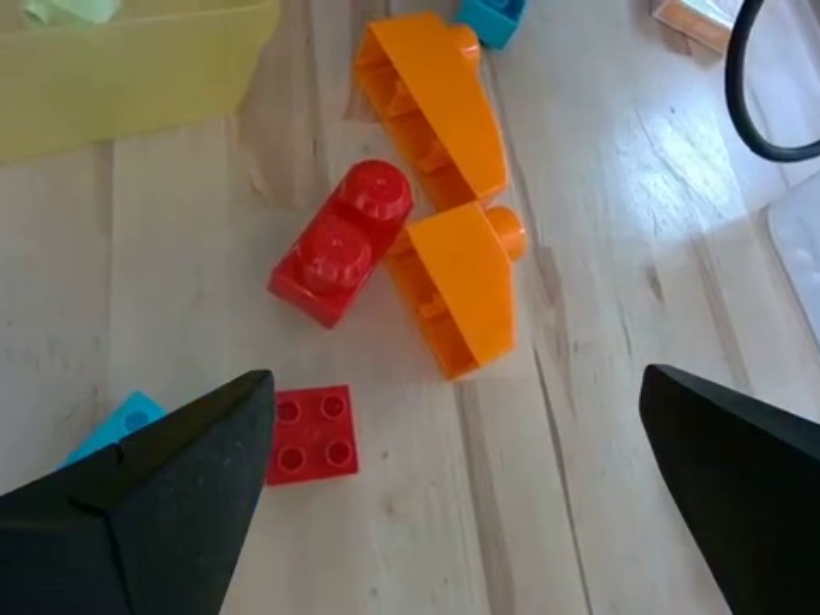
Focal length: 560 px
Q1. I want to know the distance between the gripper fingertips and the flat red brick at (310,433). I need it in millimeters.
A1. 101

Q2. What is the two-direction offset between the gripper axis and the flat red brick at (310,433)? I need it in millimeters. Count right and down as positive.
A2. -49, 54

